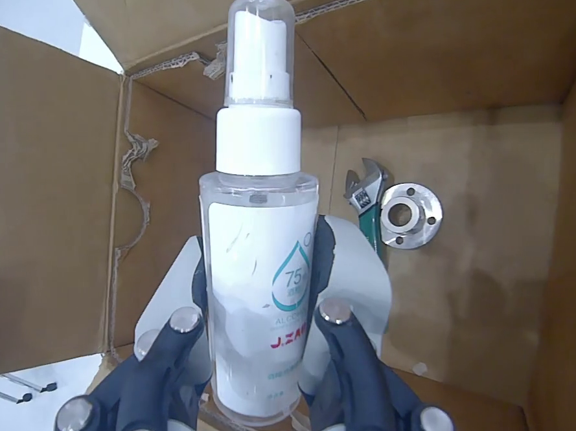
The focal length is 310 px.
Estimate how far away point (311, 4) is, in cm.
14.8
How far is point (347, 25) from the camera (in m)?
0.157
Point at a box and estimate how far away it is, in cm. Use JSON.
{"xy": [497, 60], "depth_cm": 16.7}
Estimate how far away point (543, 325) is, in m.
0.209
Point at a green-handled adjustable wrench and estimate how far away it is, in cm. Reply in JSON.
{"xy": [365, 193], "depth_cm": 27.3}
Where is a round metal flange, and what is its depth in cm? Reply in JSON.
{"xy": [411, 200], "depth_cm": 24.3}
